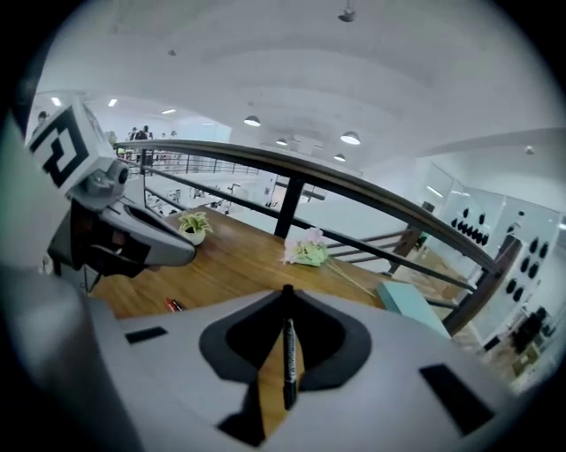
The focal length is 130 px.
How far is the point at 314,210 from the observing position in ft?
6.536

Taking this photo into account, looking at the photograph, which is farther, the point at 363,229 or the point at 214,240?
the point at 363,229

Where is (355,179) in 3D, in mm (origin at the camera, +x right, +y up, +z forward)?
(234, 154, 419)

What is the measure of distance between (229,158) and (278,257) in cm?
47.0

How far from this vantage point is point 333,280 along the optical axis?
0.352 meters

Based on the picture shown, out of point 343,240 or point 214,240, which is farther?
point 343,240

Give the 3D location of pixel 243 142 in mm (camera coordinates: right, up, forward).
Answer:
(-1725, 3165, 4549)

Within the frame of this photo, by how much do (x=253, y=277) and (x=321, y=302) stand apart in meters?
0.242

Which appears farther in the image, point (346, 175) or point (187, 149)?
point (187, 149)

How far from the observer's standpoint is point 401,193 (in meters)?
2.482

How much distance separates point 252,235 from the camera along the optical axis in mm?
455

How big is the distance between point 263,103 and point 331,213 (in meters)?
4.084

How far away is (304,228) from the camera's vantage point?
553 millimetres

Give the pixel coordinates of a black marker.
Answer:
[289,357]

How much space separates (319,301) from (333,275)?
1.063 ft

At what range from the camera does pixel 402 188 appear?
2438mm

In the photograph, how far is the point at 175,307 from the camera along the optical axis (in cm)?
16.6

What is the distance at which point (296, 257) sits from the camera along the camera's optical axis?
352mm
